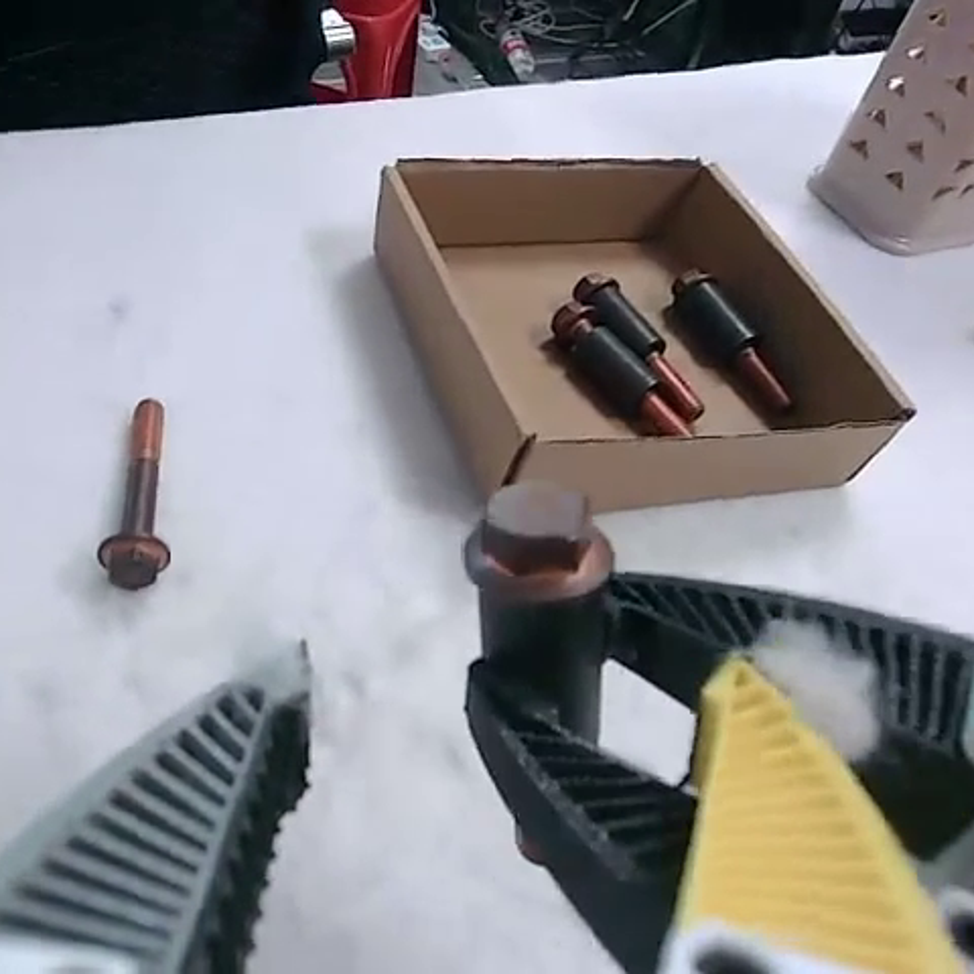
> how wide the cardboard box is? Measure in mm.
Best guess: 166 mm.
